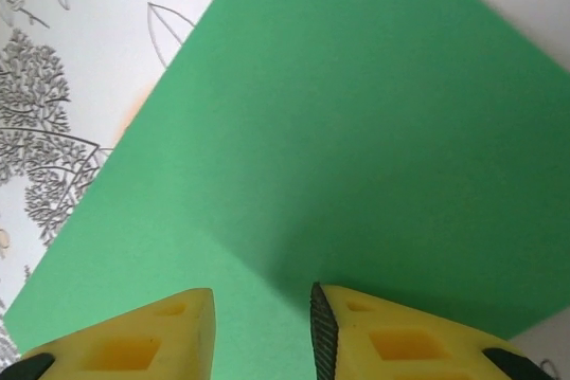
Query: How far does the hand have to reach forward to get level with the green sheet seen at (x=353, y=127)?
Result: 1.3 cm
Query: Relative to the hand, does the green sheet fall on the left or right?
Result: right
Query: which way in the cam pic up or down so the jaws face the green sheet
Result: up
